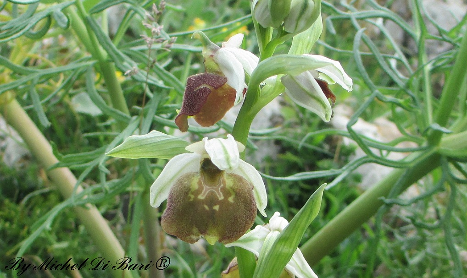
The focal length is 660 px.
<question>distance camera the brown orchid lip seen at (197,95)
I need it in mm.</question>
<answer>Depth: 147 mm.</answer>
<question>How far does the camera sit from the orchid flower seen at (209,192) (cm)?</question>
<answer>Close to 14.7 cm.</answer>
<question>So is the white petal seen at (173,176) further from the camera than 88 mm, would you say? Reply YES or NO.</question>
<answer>YES</answer>
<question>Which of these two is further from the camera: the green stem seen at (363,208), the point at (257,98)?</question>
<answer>Looks like the green stem seen at (363,208).</answer>
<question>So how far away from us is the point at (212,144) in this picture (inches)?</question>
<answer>The depth is 5.8 in.</answer>
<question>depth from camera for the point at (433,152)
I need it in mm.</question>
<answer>The depth is 229 mm.</answer>
